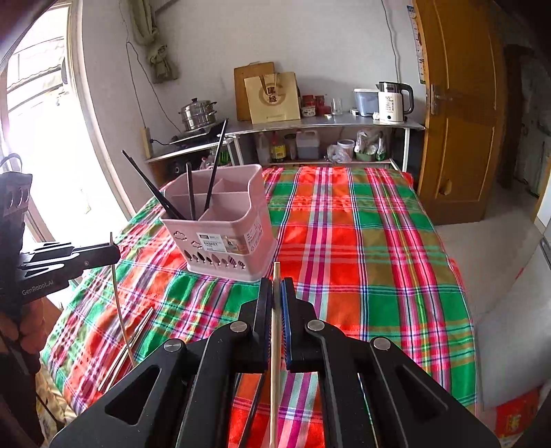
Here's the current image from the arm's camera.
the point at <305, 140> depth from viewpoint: 54.8 inches.
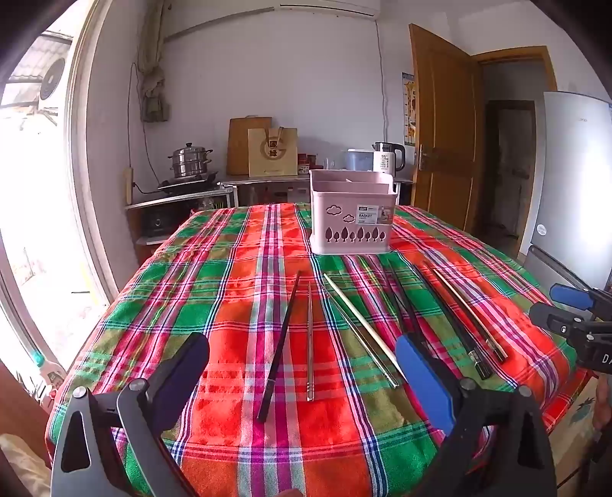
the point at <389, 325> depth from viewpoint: 9.8 inches.
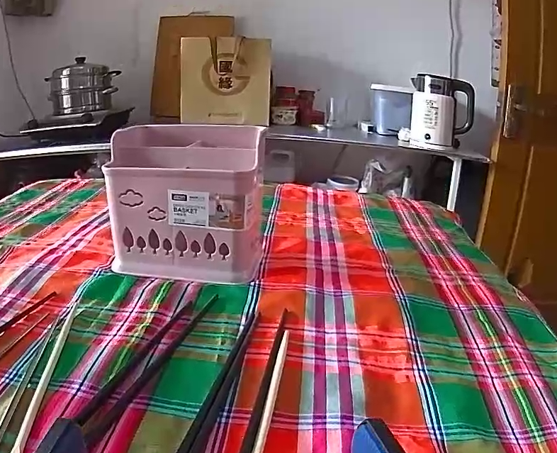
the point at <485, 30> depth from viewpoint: 63.1 inches.
